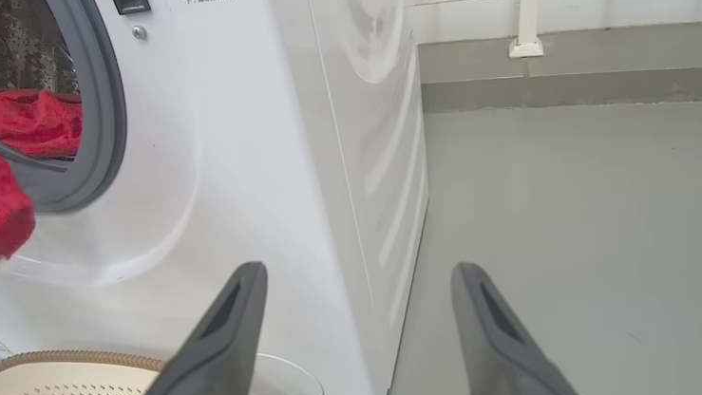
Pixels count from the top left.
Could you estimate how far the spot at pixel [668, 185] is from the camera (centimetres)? 68.8 centimeters.
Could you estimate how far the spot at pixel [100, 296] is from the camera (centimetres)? 44.2 centimeters.
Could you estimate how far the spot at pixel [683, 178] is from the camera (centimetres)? 69.0 centimeters.
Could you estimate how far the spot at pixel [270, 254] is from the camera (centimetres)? 34.2 centimeters.
